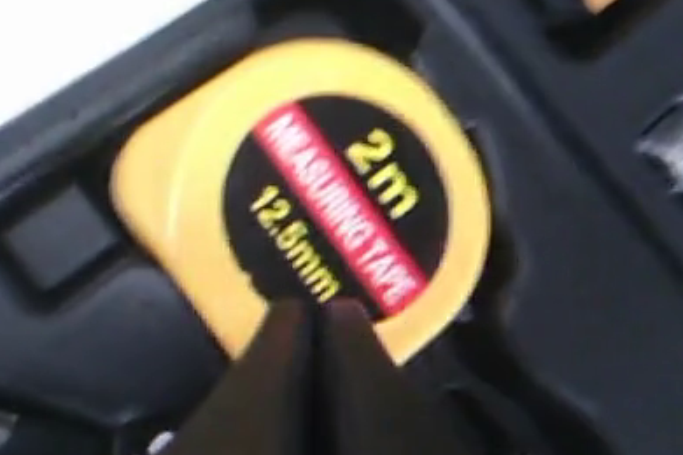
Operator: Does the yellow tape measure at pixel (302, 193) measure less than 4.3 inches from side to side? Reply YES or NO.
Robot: YES
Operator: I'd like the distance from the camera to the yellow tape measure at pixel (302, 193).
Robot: 140 millimetres
